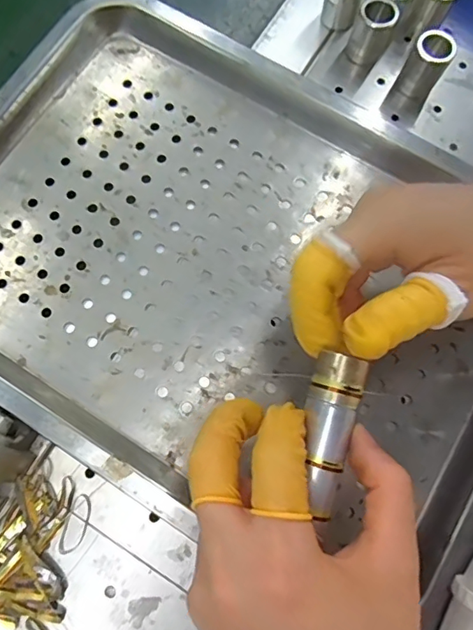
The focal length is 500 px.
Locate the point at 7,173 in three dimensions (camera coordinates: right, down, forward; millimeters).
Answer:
(-140, -85, 293)

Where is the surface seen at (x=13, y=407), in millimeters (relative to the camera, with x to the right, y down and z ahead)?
(-114, 47, 241)

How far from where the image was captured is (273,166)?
1.034 feet

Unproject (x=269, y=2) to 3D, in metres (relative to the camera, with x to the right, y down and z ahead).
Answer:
(0.020, -0.219, 0.363)

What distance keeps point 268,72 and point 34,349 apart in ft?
0.712

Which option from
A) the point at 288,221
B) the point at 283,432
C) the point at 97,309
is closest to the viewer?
the point at 283,432

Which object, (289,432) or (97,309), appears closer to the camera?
(289,432)

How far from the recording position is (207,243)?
295 mm

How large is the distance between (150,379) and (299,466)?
11.6 cm

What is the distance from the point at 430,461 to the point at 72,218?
9.40 inches

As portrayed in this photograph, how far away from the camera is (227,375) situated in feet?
0.898

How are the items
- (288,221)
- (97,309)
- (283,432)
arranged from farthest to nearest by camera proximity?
(288,221) > (97,309) > (283,432)

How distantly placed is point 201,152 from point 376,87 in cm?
12.3

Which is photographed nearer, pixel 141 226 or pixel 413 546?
pixel 413 546

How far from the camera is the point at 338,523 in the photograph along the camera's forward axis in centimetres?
19.9

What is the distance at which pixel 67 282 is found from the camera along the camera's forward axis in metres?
0.279

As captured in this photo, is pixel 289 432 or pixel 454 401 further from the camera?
pixel 454 401

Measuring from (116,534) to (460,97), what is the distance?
13.24 inches

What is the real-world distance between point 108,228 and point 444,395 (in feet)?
0.686

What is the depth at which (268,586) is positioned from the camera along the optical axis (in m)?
0.161

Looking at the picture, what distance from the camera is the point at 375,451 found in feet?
0.651

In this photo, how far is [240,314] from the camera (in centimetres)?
28.5

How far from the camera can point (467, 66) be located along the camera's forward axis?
0.354m
